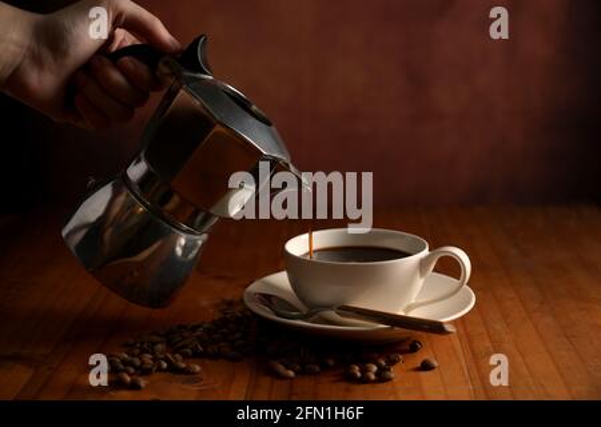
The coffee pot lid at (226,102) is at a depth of 98.5 cm.
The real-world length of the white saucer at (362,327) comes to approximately 14.9 cm.
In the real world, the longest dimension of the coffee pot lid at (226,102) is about 10.8 cm.
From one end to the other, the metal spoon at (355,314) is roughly 12.8 cm.
